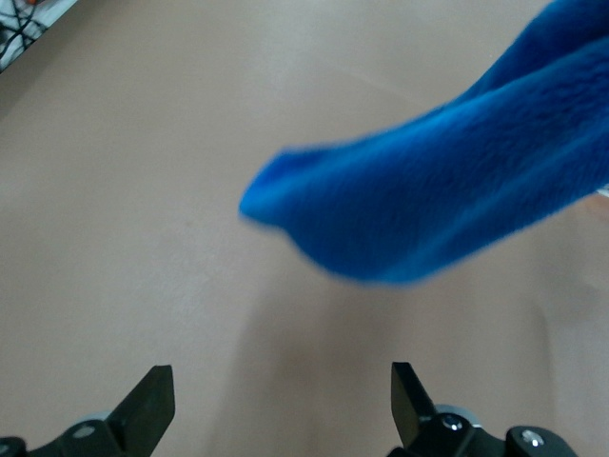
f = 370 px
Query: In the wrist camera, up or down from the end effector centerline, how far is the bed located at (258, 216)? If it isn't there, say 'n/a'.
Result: n/a
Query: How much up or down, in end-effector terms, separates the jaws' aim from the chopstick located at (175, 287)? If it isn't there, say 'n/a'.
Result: n/a
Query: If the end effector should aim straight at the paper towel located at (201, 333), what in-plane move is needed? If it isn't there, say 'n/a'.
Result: n/a
